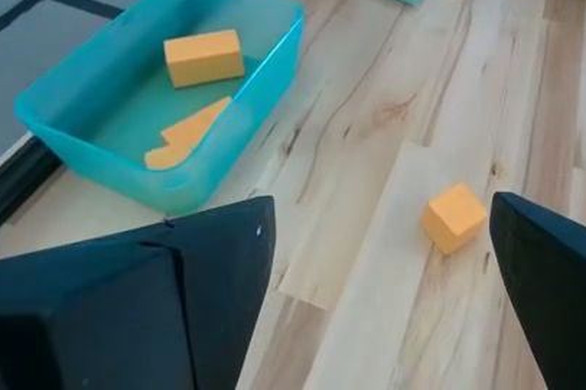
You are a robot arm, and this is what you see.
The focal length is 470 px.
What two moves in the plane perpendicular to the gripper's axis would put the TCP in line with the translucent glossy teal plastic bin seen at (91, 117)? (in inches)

left: 7.8 in, down: 2.0 in

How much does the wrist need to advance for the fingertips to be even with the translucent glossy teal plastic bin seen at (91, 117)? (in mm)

236 mm

